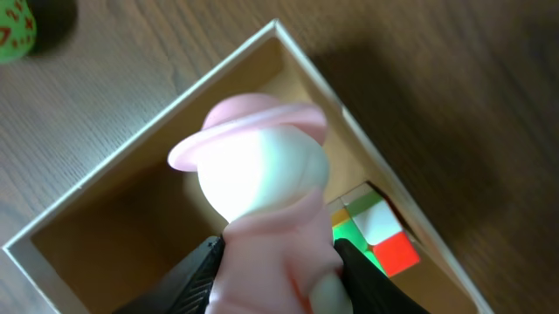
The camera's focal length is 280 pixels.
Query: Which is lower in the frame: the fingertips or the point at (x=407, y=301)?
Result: In the frame, the point at (x=407, y=301) appears lower than the fingertips.
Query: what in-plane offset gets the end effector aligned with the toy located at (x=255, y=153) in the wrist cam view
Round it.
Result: Left: 1 centimetre, then up: 3 centimetres.
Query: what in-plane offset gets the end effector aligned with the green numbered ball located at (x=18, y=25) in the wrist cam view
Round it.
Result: Left: 19 centimetres, then up: 7 centimetres.
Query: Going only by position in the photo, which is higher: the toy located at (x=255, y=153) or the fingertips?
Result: In the photo, the toy located at (x=255, y=153) appears higher than the fingertips.
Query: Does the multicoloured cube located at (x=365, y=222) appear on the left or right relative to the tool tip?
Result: Right.
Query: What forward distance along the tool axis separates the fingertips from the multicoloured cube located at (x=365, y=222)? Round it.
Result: 8 centimetres.
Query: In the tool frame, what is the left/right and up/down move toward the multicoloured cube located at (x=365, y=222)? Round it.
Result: Move 6 centimetres to the right and 5 centimetres down.
